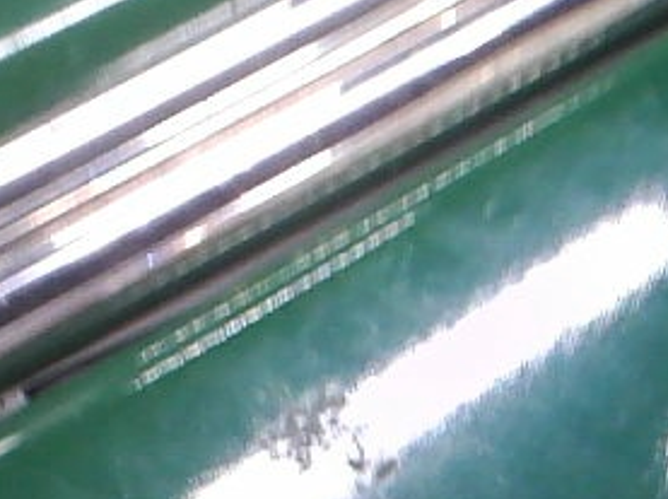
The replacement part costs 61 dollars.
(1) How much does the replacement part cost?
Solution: The replacement part costs 61 dollars.
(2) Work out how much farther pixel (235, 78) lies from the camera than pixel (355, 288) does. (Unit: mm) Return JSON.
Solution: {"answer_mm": 53}
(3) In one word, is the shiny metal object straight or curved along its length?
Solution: Straight
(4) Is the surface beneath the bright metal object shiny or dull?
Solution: The surface is shiny, with bright light reflecting off it.
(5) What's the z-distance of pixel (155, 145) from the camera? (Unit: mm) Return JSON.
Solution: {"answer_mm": 357}
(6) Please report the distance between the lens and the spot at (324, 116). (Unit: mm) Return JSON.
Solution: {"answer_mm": 351}
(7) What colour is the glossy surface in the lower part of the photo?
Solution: The glossy surface is green.
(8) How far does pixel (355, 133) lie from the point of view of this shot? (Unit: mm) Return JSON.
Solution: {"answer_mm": 345}
